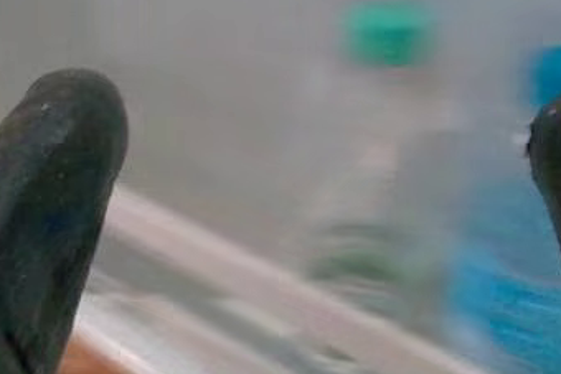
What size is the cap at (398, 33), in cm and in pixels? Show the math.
True span ≈ 3.2 cm
Endpoints: (345, 33), (429, 33)
Apparent span = 429 - 345 = 84 px
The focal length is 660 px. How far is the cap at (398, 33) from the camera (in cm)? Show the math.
Distance = focal length * true span / apparent span = 660 * 3.2 / 84 = 25.1 cm
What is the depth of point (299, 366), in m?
0.301
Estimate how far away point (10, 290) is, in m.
0.063
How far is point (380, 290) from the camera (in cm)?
28.4
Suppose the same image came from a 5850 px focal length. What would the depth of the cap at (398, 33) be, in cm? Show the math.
Distance = focal length * true span / apparent span = 5850 * 3.2 / 84 = 222.9 cm
